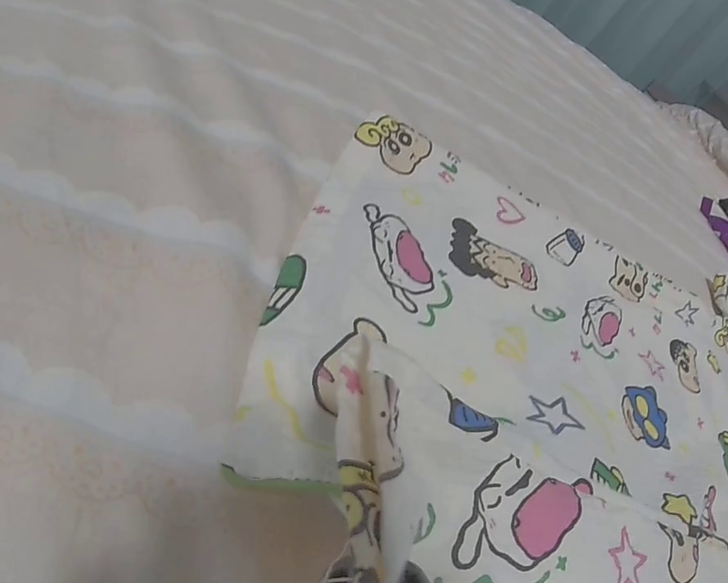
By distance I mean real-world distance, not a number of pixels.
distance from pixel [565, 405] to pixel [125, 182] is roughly 8.9 inches
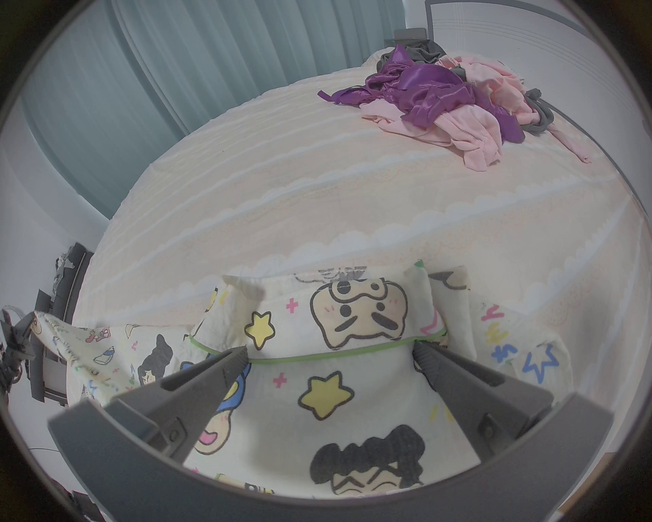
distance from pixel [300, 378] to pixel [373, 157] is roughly 7.3 inches
